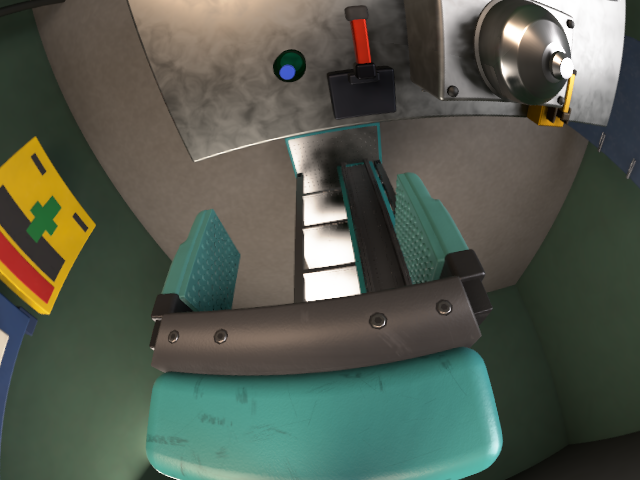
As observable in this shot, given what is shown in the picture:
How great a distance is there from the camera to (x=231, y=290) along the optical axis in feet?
0.413

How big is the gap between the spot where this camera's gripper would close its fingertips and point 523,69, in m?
0.482

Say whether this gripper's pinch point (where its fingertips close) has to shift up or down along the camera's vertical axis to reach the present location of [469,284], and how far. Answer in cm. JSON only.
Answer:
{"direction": "down", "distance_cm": 2.5}

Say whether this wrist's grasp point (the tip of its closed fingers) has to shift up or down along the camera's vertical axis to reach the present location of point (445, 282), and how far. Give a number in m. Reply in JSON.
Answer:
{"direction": "down", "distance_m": 0.023}

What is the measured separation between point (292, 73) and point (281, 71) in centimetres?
2.1

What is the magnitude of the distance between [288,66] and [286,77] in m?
0.022

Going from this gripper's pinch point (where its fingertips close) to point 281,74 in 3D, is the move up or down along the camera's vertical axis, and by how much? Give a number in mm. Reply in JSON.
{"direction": "up", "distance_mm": 294}

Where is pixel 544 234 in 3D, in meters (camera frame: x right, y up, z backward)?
(2.840, 0.070, -2.369)

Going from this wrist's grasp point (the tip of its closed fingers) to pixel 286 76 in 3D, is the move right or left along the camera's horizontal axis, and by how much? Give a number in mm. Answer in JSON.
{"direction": "left", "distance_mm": 56}

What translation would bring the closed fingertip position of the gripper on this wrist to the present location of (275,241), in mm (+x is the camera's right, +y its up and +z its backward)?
(-382, -24, -2084)

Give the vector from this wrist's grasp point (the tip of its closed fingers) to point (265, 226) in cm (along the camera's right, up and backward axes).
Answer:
(-44.3, 10.0, -194.7)

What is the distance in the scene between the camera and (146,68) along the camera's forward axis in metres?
1.048

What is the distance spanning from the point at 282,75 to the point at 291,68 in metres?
0.022

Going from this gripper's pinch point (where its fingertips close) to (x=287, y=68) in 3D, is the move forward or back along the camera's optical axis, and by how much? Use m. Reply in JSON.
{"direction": "forward", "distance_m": 0.263}

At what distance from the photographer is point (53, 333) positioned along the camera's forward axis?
2.854ft

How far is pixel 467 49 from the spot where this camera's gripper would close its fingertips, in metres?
0.494

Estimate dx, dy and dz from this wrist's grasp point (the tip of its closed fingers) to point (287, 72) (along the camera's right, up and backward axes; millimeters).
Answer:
(-54, 297, -269)

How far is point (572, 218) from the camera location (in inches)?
73.59

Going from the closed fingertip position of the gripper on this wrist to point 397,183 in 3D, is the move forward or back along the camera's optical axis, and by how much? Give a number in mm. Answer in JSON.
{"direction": "back", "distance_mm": 18}

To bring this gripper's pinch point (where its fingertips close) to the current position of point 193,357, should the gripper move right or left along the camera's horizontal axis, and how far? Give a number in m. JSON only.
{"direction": "left", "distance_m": 0.030}
